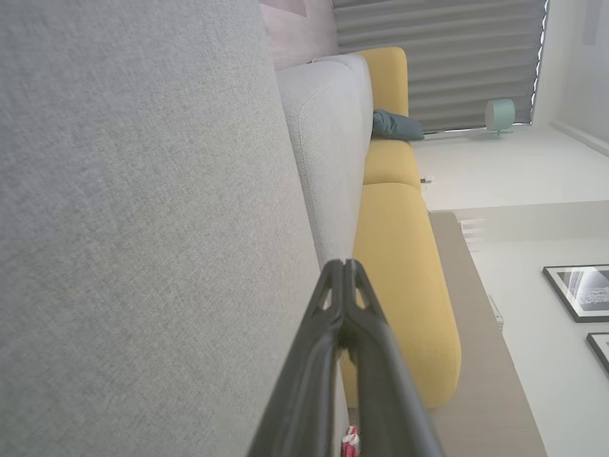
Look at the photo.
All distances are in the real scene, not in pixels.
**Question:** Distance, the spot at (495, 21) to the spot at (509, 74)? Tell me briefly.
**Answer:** Estimated: 55 cm.

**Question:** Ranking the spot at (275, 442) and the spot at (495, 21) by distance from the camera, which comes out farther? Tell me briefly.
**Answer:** The spot at (495, 21) is deeper.

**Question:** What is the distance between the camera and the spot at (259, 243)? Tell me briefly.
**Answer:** Maybe 28 cm.

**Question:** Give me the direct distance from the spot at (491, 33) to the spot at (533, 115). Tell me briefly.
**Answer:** Roughly 99 cm.

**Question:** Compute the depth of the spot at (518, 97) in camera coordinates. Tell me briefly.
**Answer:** It's about 316 cm away.

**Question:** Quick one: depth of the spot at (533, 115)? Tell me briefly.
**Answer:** Approximately 317 cm.

